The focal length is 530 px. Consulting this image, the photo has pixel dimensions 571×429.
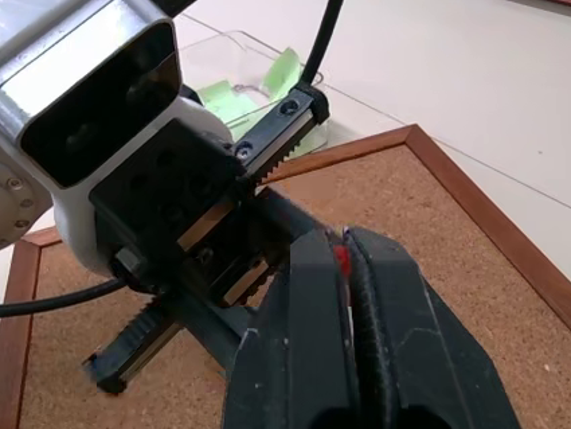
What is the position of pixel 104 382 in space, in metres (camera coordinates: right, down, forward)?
(-0.054, 0.050, 0.159)

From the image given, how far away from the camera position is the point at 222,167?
0.467 ft

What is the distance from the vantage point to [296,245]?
8.9 cm

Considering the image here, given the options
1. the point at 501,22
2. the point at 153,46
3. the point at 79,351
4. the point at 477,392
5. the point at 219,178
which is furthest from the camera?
the point at 501,22

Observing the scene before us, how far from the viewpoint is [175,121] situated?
5.84 inches

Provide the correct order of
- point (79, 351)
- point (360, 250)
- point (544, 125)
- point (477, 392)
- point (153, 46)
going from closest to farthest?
1. point (477, 392)
2. point (360, 250)
3. point (153, 46)
4. point (79, 351)
5. point (544, 125)

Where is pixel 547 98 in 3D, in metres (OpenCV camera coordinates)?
(0.206, -0.091, 0.410)

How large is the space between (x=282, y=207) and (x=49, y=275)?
223 millimetres

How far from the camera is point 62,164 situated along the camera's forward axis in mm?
119

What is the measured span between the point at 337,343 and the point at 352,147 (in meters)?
0.32

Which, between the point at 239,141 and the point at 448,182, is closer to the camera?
the point at 239,141

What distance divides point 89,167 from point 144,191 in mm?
16

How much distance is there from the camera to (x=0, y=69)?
9.8 cm

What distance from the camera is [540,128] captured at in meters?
0.38

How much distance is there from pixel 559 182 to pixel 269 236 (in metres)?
0.26

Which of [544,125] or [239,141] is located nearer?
[239,141]

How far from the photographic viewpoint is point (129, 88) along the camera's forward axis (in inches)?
4.51

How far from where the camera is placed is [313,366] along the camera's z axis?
2.48 inches

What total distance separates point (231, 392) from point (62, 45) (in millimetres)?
73

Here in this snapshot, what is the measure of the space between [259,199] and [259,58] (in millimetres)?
369

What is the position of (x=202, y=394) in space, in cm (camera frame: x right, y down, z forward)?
(-3.8, 8.2, 24.4)

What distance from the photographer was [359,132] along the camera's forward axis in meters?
0.41

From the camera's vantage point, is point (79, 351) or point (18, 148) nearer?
point (18, 148)
